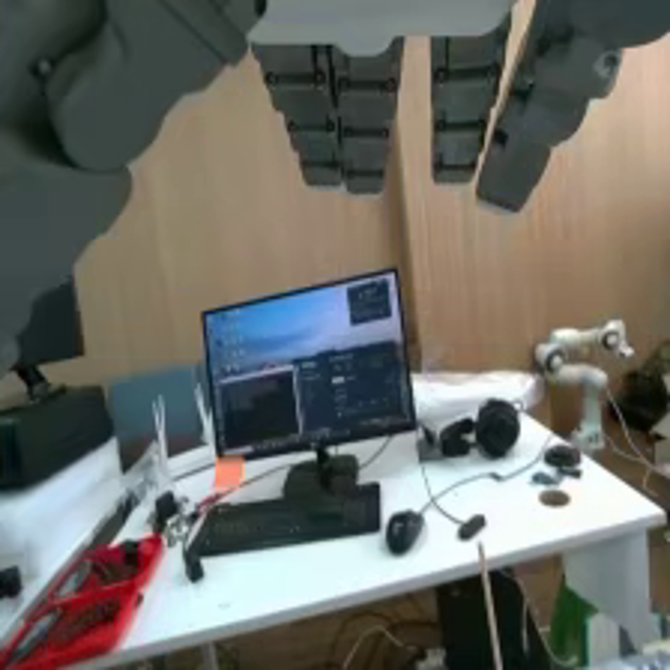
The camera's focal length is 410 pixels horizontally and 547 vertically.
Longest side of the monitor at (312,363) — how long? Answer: 53 cm.
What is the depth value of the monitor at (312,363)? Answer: 110 cm.
